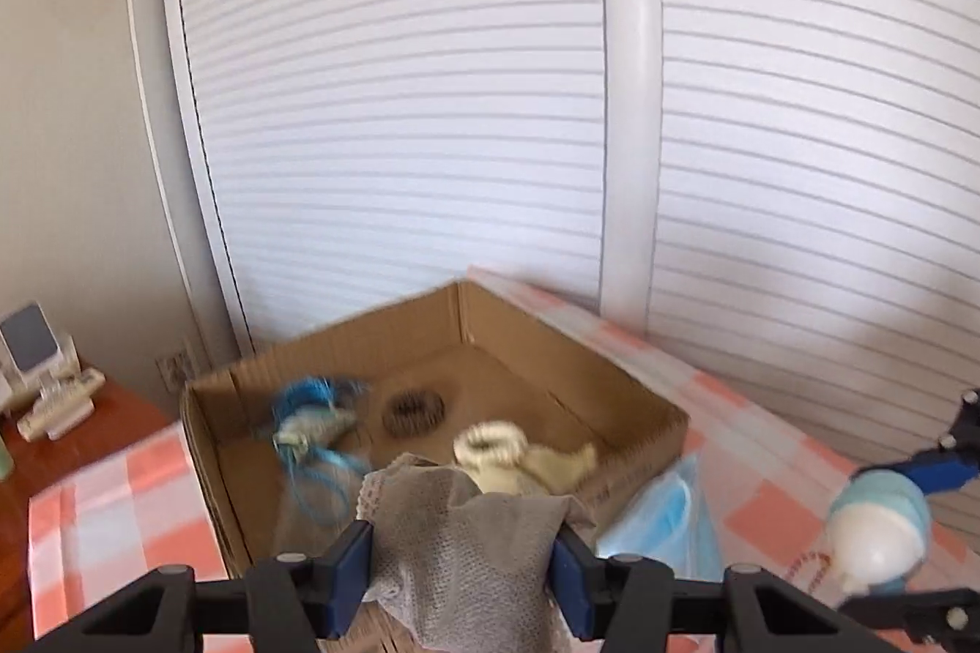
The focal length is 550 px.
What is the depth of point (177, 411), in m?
0.998
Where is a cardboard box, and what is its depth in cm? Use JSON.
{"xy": [461, 343], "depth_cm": 49.0}
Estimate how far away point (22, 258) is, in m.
0.638
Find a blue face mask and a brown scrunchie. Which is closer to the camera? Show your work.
Blue face mask: at (664, 525), depth ≈ 28.4 cm
Brown scrunchie: at (412, 412), depth ≈ 39.4 cm
Compare the depths: 28.4 < 39.4
Answer: blue face mask
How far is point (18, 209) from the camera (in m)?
0.604
